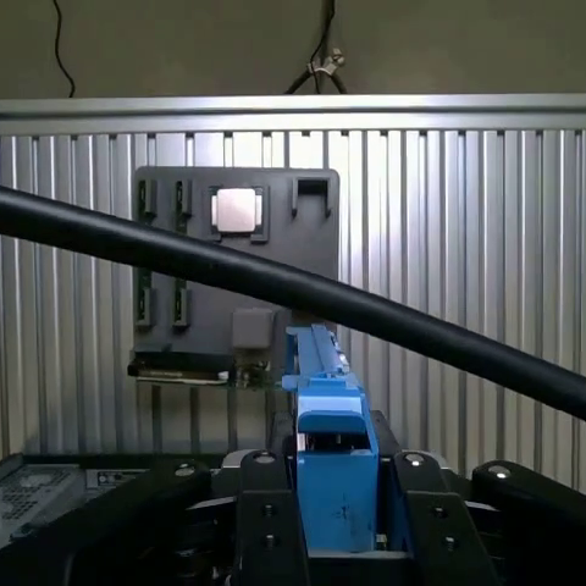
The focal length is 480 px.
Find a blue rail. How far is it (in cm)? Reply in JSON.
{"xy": [335, 469], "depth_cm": 11.4}
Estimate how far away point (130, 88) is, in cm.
129.0
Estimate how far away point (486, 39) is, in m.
1.31
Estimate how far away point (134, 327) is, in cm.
47.6
